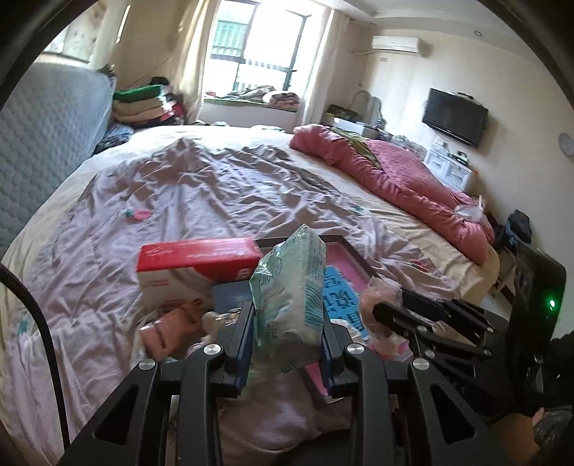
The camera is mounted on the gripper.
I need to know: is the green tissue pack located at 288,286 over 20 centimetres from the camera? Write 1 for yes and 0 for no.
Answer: 0
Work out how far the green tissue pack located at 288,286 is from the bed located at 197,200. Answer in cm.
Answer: 51.6 centimetres
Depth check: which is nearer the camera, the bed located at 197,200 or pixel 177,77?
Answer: the bed located at 197,200
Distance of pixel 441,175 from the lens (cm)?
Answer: 170.4 centimetres
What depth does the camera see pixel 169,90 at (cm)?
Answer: 167.8 centimetres
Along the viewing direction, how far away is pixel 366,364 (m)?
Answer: 0.069 metres
